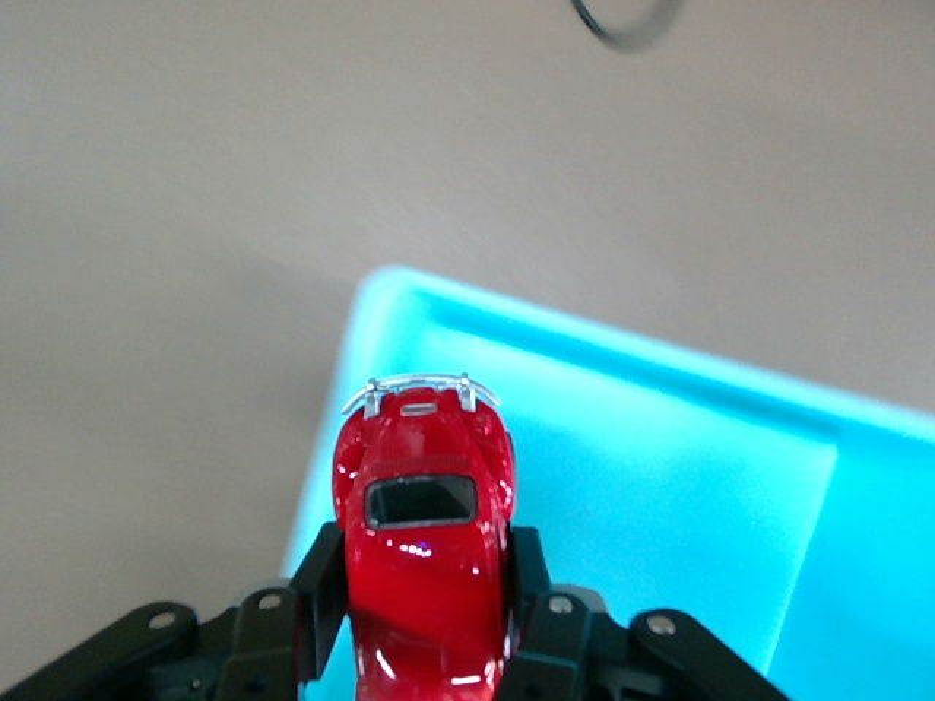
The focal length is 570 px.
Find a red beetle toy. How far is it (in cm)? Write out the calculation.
Pixel: (424, 478)
Opposite edges: (345, 538), (506, 538)
Apparent size = 506 - 345 = 161 px
Real size ~ 3.7 cm
Distance = focal length * real size / apparent size = 570 * 3.7 / 161 = 13.1 cm
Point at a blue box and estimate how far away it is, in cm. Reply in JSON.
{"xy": [751, 500], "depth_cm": 28.8}
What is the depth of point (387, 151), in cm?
29.3
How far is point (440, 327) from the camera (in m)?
0.293
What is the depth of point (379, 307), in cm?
19.7
